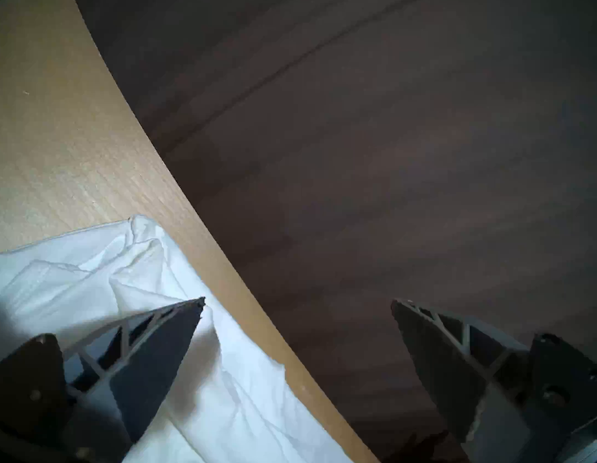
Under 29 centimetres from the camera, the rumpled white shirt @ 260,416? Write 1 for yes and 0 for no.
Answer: 1
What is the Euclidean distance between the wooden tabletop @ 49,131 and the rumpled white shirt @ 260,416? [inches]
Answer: about 10.7 inches
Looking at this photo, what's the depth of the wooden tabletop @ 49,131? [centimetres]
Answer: about 15.2 centimetres
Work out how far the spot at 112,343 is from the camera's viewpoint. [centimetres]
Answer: about 7.2 centimetres
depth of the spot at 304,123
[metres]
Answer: about 0.682 metres
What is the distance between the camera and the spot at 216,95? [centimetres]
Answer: about 70.8 centimetres
